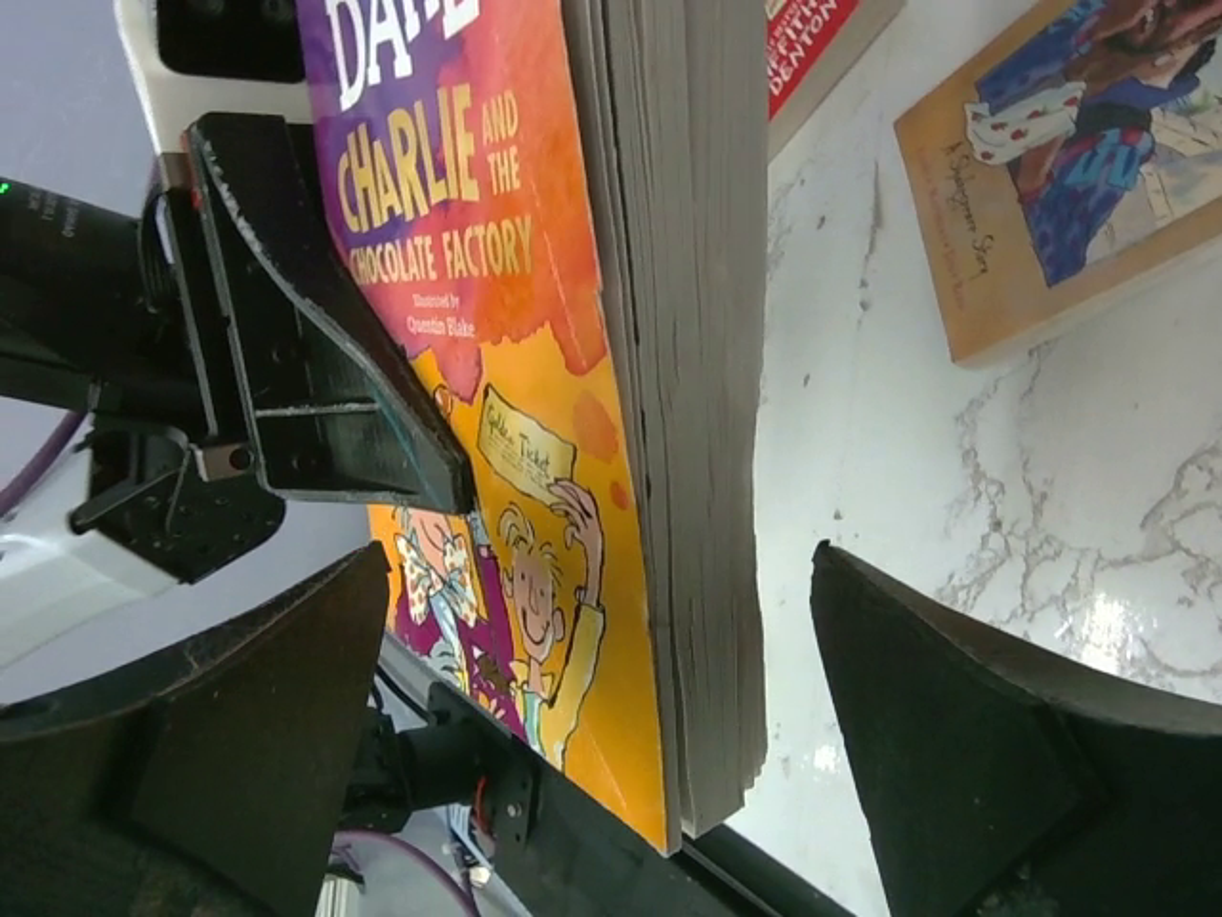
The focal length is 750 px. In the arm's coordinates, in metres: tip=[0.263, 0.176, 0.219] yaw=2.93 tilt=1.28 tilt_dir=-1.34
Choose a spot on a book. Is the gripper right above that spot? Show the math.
Book: at (1062, 157)
Where the gripper would land: (597, 564)
Offset right in the image ≈ 0.021 m
Offset up in the image ≈ 0.148 m
Image right, in the arm's axes = (cos(yaw), sin(yaw)) = (cos(2.93), sin(2.93)) = (-0.978, 0.210)
Image up, in the arm's axes = (-sin(yaw), cos(yaw)) = (-0.210, -0.978)
Move = offset right × image right + offset up × image up = 0.021 × (-0.978, 0.210) + 0.148 × (-0.210, -0.978) = (-0.052, -0.140) m
New position = tip + move = (0.263, 0.176) + (-0.052, -0.140) = (0.211, 0.036) m
Length of the move = √((-0.052)² + (-0.140)²) = 0.149 m
Lined up (within 0.02 m)? 0.149 ≥ 0.02, so no
